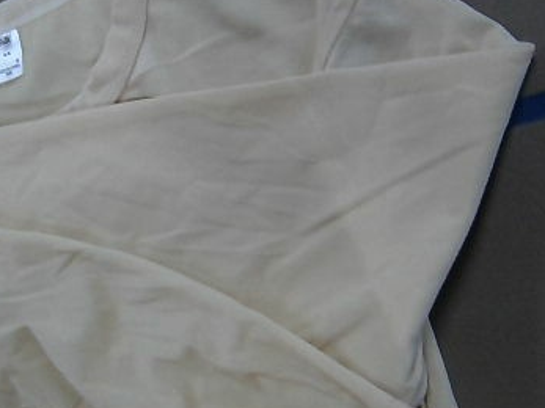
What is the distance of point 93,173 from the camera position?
36.3 cm

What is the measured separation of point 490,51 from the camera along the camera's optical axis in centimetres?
28.2

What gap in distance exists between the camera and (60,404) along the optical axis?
1.264ft

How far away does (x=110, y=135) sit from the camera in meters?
0.354

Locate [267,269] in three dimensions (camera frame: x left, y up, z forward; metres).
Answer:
(0.002, -0.030, 0.334)

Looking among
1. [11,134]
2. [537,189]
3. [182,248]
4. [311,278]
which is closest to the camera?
[537,189]

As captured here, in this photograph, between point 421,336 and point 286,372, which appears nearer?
point 421,336

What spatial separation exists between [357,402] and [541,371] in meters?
0.077

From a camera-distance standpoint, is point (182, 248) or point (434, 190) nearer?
point (434, 190)

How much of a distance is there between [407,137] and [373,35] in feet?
0.147

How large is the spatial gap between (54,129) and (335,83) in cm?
15.1

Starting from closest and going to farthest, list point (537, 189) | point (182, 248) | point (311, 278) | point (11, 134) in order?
point (537, 189), point (311, 278), point (182, 248), point (11, 134)

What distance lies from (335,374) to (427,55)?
0.469 feet

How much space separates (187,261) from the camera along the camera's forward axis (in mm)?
350

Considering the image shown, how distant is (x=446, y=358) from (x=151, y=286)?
0.141 metres

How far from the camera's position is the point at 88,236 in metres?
0.368

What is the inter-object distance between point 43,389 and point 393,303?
0.202 m

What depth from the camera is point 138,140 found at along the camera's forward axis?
1.140 feet

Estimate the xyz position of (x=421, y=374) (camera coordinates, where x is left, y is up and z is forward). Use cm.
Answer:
(-6.1, -7.1, 30.8)

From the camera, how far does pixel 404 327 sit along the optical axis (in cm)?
30.5

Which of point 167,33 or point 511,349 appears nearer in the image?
point 511,349

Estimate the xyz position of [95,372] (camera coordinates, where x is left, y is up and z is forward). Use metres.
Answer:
(0.092, -0.088, 0.374)

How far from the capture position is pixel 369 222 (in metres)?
0.310
